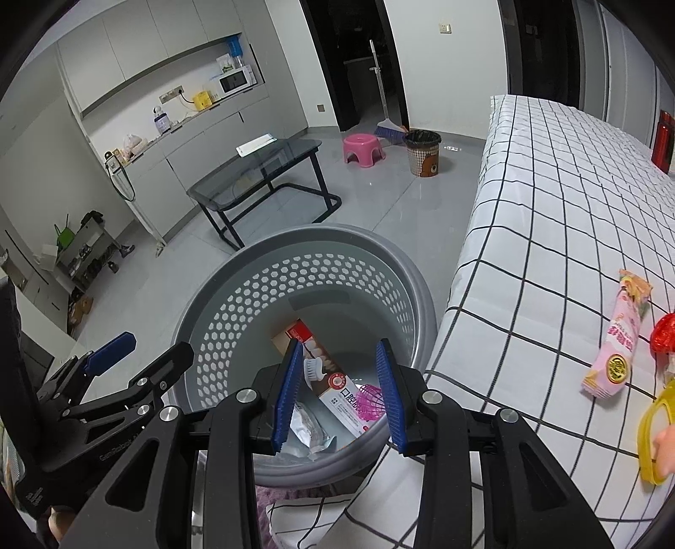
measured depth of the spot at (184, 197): 1904 mm.
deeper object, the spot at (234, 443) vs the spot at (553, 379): The spot at (553, 379).
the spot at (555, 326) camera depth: 130 mm.
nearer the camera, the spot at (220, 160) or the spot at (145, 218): The spot at (145, 218).
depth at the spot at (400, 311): 261 mm.
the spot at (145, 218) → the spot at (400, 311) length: 2293 mm.
